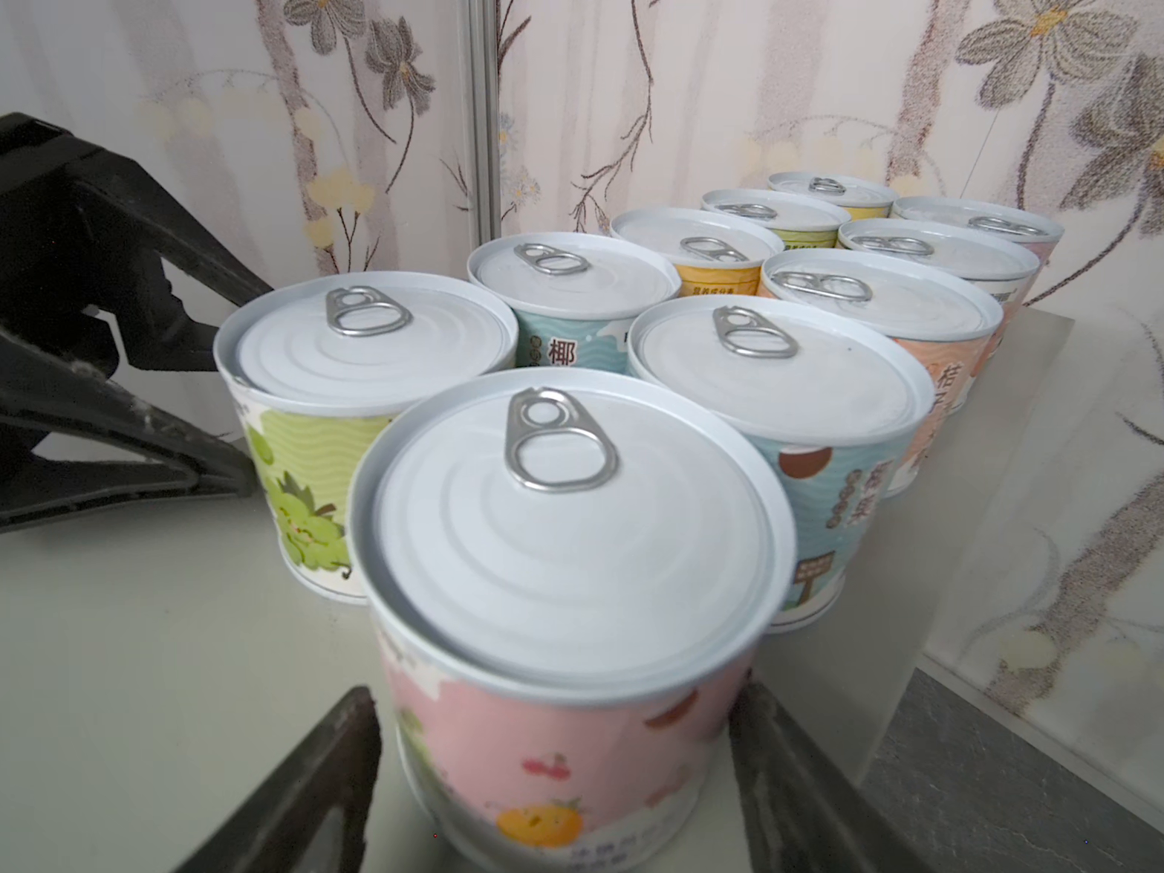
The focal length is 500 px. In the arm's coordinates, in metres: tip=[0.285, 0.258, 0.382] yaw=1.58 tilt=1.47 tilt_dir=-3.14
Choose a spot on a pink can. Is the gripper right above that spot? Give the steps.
Pink can: pixel (575, 530)
Going straight down, the gripper lands at: (546, 715)
Offset right in the picture ≈ 0.004 m
Offset up in the picture ≈ 0.009 m
Picture right, in the arm's axes = (cos(yaw), sin(yaw)) = (cos(1.58), sin(1.58)) = (-0.009, 1.000)
Picture up, in the arm's axes = (-sin(yaw), cos(yaw)) = (-1.000, -0.009)
Move = offset right × picture right + offset up × picture up = 0.004 × (-0.009, 1.000) + 0.009 × (-1.000, -0.009) = (-0.009, 0.004) m
New position = tip + move = (0.285, 0.258) + (-0.009, 0.004) = (0.276, 0.262) m
Distance to move = √((-0.009)² + 0.004²) = 0.010 m
Lined up (within 0.02 m)? 0.010 < 0.02, so yes
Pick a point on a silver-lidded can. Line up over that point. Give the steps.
Silver-lidded can: pixel (337, 348)
Going straight down, the gripper lands at: (546, 715)
Offset right in the picture ≈ -0.054 m
Offset up in the picture ≈ 0.068 m
Picture right, in the arm's axes = (cos(yaw), sin(yaw)) = (cos(1.58), sin(1.58)) = (-0.009, 1.000)
Picture up, in the arm's axes = (-sin(yaw), cos(yaw)) = (-1.000, -0.009)
Move = offset right × picture right + offset up × picture up = -0.054 × (-0.009, 1.000) + 0.068 × (-1.000, -0.009) = (-0.068, -0.055) m
New position = tip + move = (0.285, 0.258) + (-0.068, -0.055) = (0.217, 0.203) m
Distance to move = √((-0.068)² + (-0.055)²) = 0.087 m
Lined up already (within 0.02 m)? 0.087 ≥ 0.02, so no
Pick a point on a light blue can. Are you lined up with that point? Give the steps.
Light blue can: pixel (575, 283)
Going straight down, the gripper lands at: (546, 715)
Offset right in the picture ≈ 0.009 m
Offset up in the picture ≈ 0.120 m
Picture right, in the arm's axes = (cos(yaw), sin(yaw)) = (cos(1.58), sin(1.58)) = (-0.009, 1.000)
Picture up, in the arm's axes = (-sin(yaw), cos(yaw)) = (-1.000, -0.009)
Move = offset right × picture right + offset up × picture up = 0.009 × (-0.009, 1.000) + 0.120 × (-1.000, -0.009) = (-0.120, 0.008) m
New position = tip + move = (0.285, 0.258) + (-0.120, 0.008) = (0.165, 0.266) m
Distance to move = √((-0.120)² + 0.008²) = 0.120 m
Lined up (within 0.02 m)? 0.120 ≥ 0.02, so no
